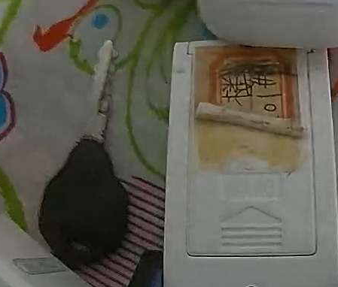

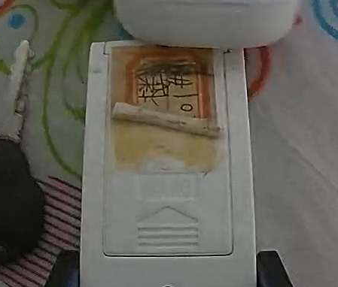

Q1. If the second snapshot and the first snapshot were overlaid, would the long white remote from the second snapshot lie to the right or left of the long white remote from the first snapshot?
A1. left

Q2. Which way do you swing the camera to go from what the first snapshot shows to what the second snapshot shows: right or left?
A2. right

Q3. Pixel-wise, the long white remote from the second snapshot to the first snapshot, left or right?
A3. right

